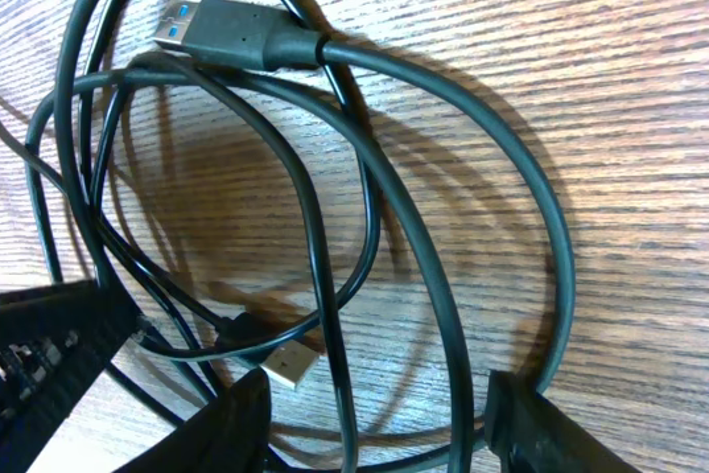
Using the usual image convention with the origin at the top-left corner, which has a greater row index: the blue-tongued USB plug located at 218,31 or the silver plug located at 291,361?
the silver plug

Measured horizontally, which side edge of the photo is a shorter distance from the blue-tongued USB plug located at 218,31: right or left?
left

